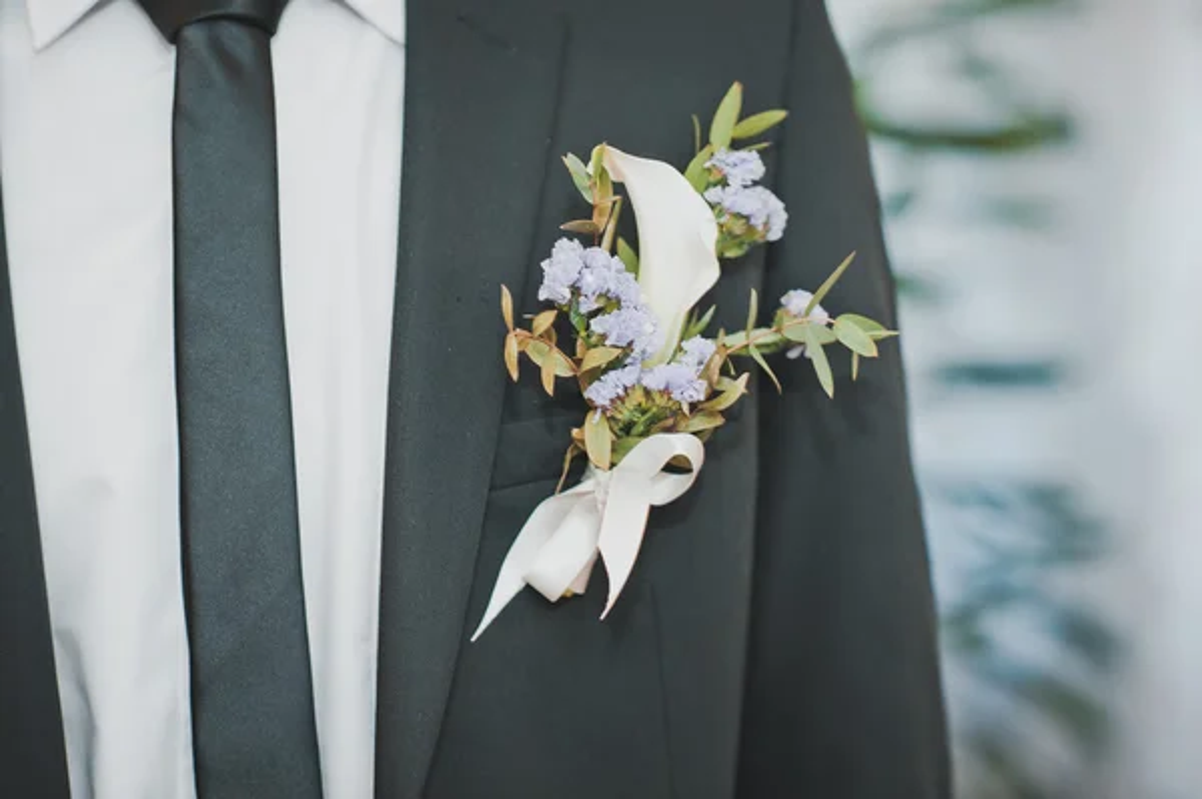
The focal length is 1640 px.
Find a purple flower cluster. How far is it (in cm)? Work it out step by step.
Location: (585, 277)
Edges: (543, 267), (638, 289)
Size in the image = √((638 − 543)² + (289 − 267)²) = 98 px
Actual size ≈ 3.3 cm
Distance = focal length × actual size / size in the image = 1640 × 3.3 / 98 = 55.2 cm
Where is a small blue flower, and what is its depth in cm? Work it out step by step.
Location: (752, 207)
Edges: (710, 189), (788, 223)
Size in the image = √((788 − 710)² + (223 − 189)²) = 85 px
Actual size ≈ 3.1 cm
Distance = focal length × actual size / size in the image = 1640 × 3.1 / 85 = 59.8 cm
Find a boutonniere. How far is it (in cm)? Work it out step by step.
Location: (654, 345)
Edges: (477, 637), (742, 89)
Size in the image = √((742 − 477)² + (637 − 89)²) = 609 px
Actual size ≈ 21.8 cm
Distance = focal length × actual size / size in the image = 1640 × 21.8 / 609 = 58.7 cm
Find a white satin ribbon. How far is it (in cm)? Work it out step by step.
Location: (593, 525)
Edges: (471, 637), (700, 441)
Size in the image = √((700 − 471)² + (637 − 441)²) = 301 px
Actual size ≈ 10.8 cm
Distance = focal length × actual size / size in the image = 1640 × 10.8 / 301 = 58.8 cm
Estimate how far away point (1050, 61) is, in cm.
75.6
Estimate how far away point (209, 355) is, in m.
0.564
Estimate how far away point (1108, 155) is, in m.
0.742
